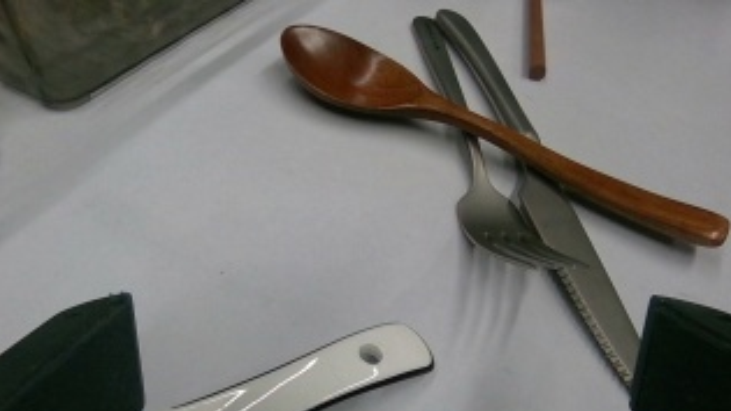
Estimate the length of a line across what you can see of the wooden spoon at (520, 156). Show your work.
True span ≈ 17.6 cm
Edges: (281, 42), (704, 245)
Span in the image = √((704 - 281)² + (245 - 42)²) = 469 px
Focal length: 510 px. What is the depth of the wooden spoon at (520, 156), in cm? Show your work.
Depth = focal length · true span / span in the image = 510 · 17.6 / 469 = 19.1 cm
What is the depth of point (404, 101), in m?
0.199
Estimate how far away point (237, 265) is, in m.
0.159
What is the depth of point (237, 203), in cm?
17.5
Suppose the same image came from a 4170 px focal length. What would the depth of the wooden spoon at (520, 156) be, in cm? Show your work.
Depth = focal length · true span / span in the image = 4170 · 17.6 / 469 = 156.5 cm
